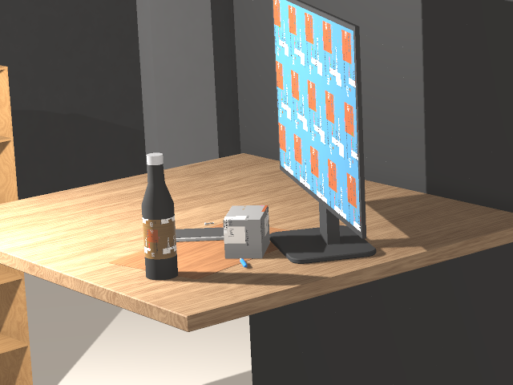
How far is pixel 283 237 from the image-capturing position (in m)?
3.477

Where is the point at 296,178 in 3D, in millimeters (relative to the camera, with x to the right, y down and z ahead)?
(82, -28, 3564)

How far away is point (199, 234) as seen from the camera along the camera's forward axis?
3.539 m

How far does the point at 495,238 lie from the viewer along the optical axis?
3.481 m

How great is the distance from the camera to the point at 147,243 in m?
3.254

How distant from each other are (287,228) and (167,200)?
16.50 inches

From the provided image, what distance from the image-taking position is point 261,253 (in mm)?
3369

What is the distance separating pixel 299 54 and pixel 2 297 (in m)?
1.491

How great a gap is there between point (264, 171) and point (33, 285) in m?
1.853

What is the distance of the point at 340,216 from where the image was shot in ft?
10.695

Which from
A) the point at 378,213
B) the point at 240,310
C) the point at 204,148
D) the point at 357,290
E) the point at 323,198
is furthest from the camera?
the point at 204,148

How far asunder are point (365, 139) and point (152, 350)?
1350 millimetres

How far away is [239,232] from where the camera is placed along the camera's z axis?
11.042 feet

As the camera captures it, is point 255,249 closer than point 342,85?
No

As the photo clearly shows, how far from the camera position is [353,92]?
3085 millimetres

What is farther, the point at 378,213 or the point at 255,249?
the point at 378,213

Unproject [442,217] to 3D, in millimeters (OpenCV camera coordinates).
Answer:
(382, 52, 3616)

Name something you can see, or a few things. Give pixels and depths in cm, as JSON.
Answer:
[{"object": "bottle", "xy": [159, 224], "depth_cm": 323.5}]
